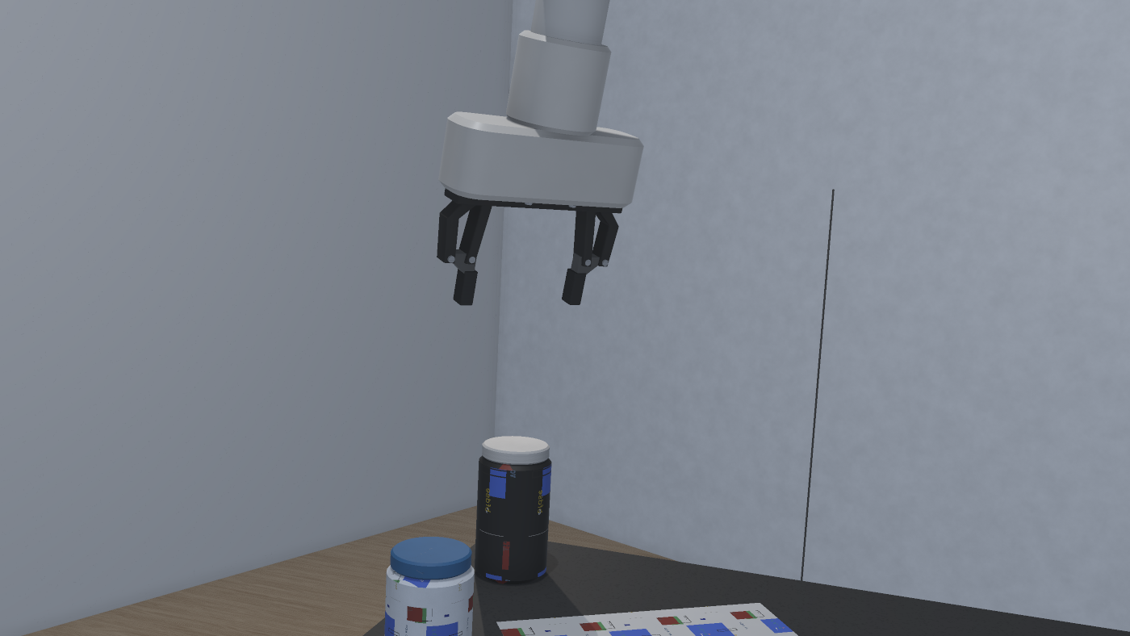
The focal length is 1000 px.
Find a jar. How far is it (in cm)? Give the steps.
Location: (429, 588)
Edge pixels: (385, 585), (473, 588)
Size in the image = sqrt((473 - 385)**2 + (588 - 585)**2) = 88 px
Physical size ~ 7.6 cm
Distance = focal length * physical size / size in the image = 1000 * 7.6 / 88 = 86.4 cm
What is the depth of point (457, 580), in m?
0.87
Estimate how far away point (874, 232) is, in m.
3.25
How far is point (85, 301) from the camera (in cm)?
296.6
